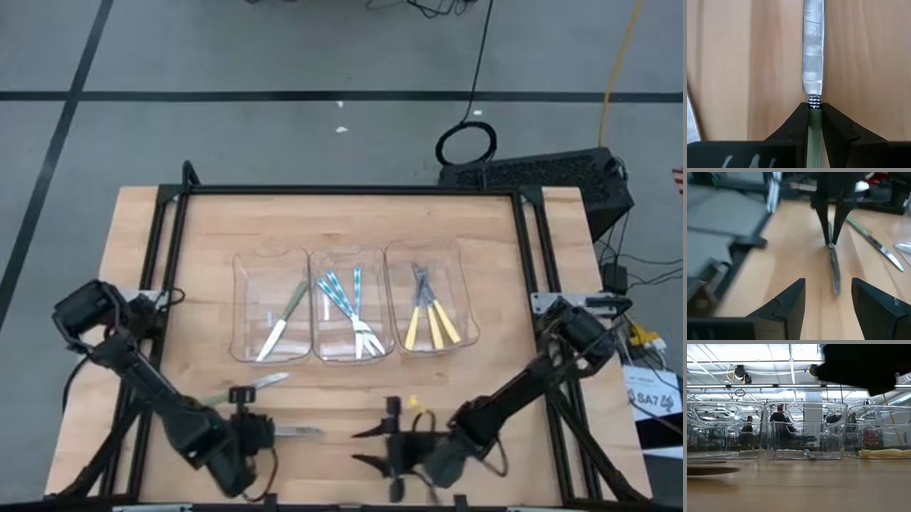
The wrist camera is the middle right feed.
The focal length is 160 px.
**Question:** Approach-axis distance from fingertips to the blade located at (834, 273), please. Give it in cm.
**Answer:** 12.3 cm

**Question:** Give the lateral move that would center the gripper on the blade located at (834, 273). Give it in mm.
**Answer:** 21 mm right

